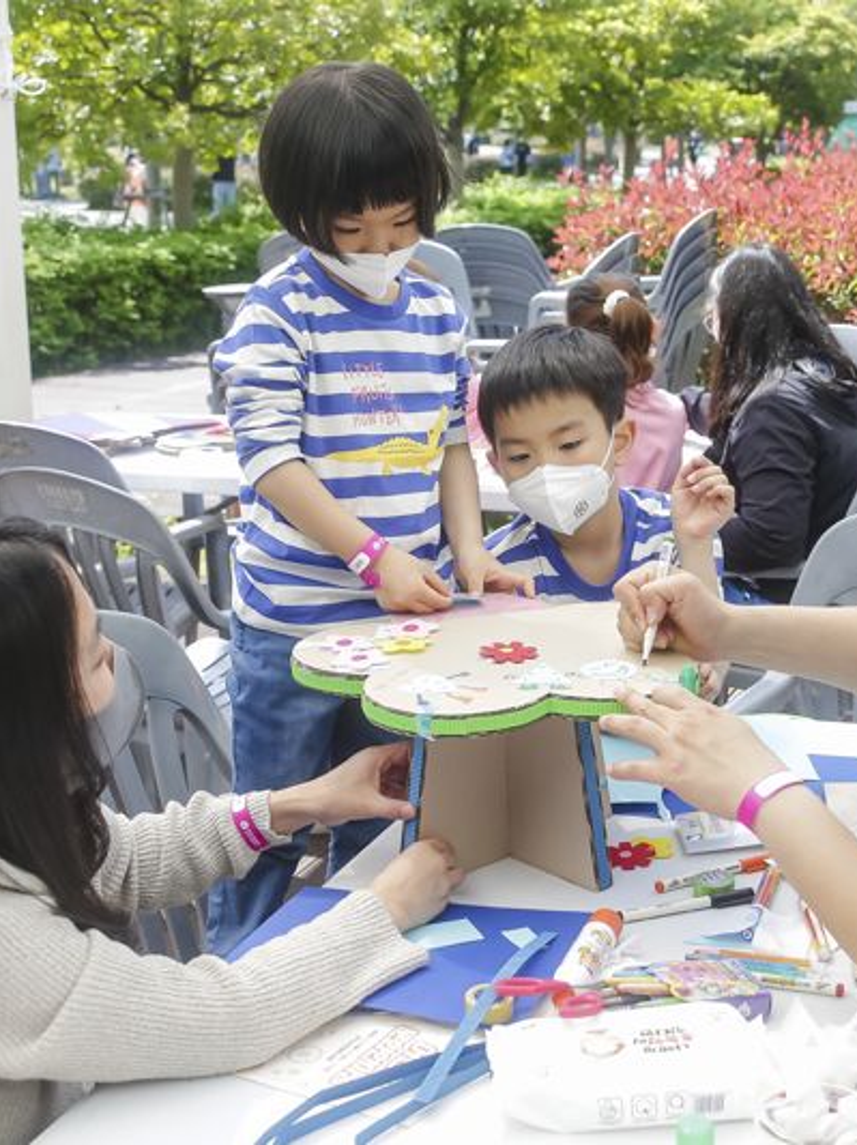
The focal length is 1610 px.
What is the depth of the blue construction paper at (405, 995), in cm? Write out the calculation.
Opposite edges: (242, 941), (554, 973)
Real span ≈ 31.4 cm
Span in pixels = sqrt((554 - 242)^2 + (973 - 941)^2) = 314 px
Depth = focal length * real span / span in pixels = 1610 * 31.4 / 314 = 161.0 cm
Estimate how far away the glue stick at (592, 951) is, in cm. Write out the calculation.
Opposite edges: (616, 910), (570, 985)
Real span ≈ 8.6 cm
Span in pixels = sqrt((616 - 570)^2 + (985 - 910)^2) = 88 px
Depth = focal length * real span / span in pixels = 1610 * 8.6 / 88 = 157.3 cm
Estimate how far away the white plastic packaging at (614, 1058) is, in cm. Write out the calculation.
Opposite edges: (492, 1082), (771, 1054)
Real span ≈ 23.5 cm
Span in pixels = sqrt((771 - 492)^2 + (1082 - 1054)^2) = 280 px
Depth = focal length * real span / span in pixels = 1610 * 23.5 / 280 = 135.1 cm
